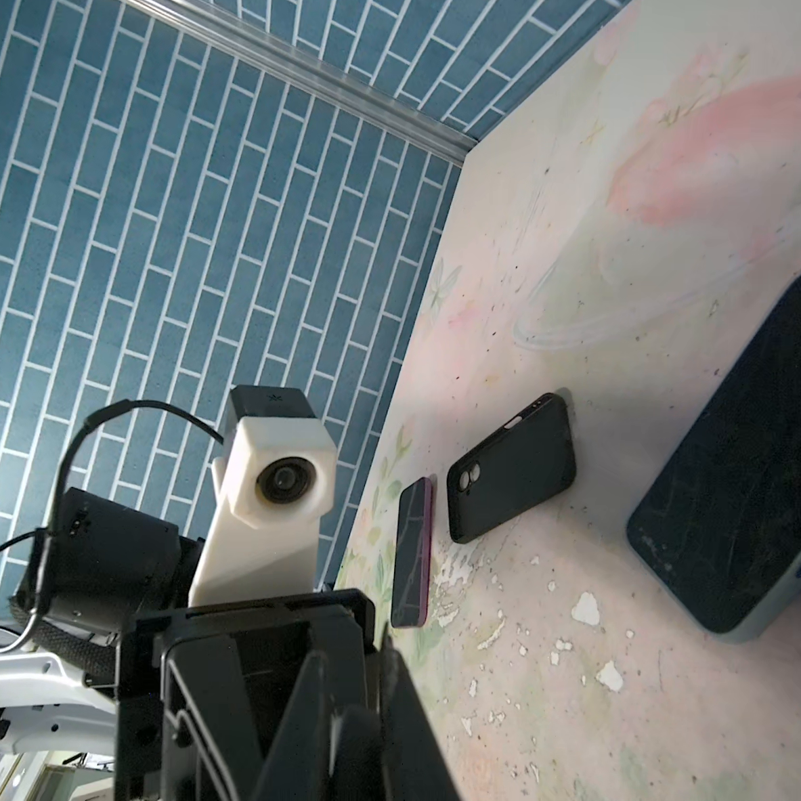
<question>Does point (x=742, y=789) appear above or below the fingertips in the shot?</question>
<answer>Point (x=742, y=789) appears below the fingertips in the shot.</answer>
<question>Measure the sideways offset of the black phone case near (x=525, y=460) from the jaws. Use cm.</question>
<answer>Just about 14 cm right.</answer>
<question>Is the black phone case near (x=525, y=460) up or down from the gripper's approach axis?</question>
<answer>The gripper should go down.</answer>
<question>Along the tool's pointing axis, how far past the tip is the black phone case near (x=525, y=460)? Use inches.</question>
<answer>Approximately 10 in.</answer>
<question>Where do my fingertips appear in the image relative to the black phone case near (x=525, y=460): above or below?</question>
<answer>In the image, the fingertips are below the black phone case near (x=525, y=460).</answer>
